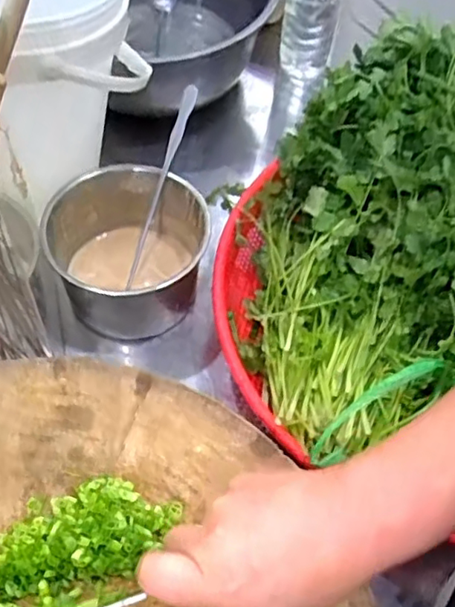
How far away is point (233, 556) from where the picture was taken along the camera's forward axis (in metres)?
0.26

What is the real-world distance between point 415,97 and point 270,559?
0.47 meters

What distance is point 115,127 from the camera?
76.0 centimetres

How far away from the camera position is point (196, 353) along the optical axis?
1.974ft

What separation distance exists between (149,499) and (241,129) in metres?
0.54

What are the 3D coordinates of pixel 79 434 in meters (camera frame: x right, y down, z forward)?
(-0.109, 0.097, 0.420)

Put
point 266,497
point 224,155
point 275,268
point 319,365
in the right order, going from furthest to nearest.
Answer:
point 224,155
point 275,268
point 319,365
point 266,497

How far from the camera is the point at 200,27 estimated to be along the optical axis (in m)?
0.82

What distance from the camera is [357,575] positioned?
25.3 centimetres

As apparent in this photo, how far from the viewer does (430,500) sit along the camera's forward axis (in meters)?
0.27

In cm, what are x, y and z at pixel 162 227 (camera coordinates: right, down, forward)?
(-7.0, -7.3, 64.9)

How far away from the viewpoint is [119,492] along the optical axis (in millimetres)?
380

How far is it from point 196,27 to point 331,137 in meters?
0.29

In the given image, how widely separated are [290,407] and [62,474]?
0.629 ft

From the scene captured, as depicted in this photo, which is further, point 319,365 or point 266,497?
point 319,365

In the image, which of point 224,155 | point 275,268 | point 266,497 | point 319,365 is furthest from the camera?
point 224,155

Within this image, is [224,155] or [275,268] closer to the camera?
[275,268]

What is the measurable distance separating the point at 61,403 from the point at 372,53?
17.25 inches

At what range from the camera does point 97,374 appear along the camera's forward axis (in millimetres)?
444

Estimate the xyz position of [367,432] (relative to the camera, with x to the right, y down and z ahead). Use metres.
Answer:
(0.112, 0.107, 0.479)

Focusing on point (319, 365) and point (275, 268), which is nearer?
point (319, 365)

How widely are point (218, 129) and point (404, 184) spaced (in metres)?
0.29

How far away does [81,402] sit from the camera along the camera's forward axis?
17.01 inches
